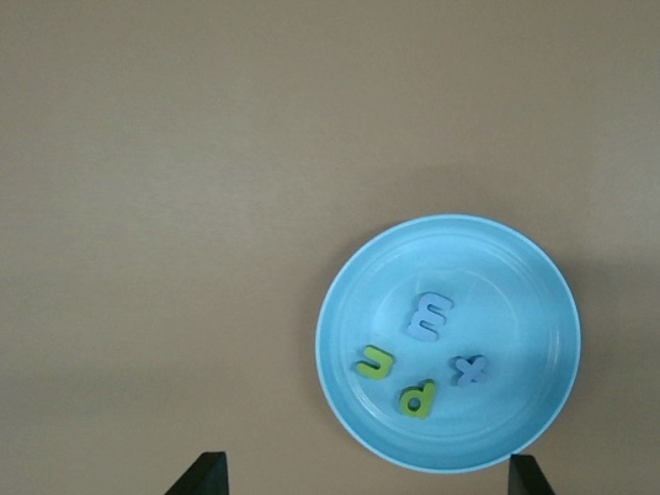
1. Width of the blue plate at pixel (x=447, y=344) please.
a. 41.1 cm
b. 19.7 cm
b. 19.7 cm
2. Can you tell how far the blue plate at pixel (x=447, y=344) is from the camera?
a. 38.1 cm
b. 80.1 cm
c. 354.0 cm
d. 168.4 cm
a. 38.1 cm
